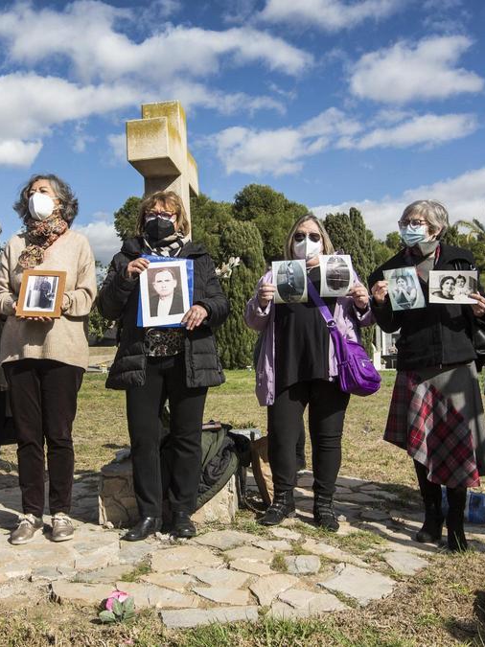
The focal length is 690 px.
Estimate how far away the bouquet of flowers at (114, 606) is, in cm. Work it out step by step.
Endpoints: (99, 607), (135, 607)
Physical size ≈ 15.4 cm
Size in pixels = 135 - 99 = 36 px
Depth = focal length * physical size / size in pixels = 690 * 15.4 / 36 = 295.2 cm
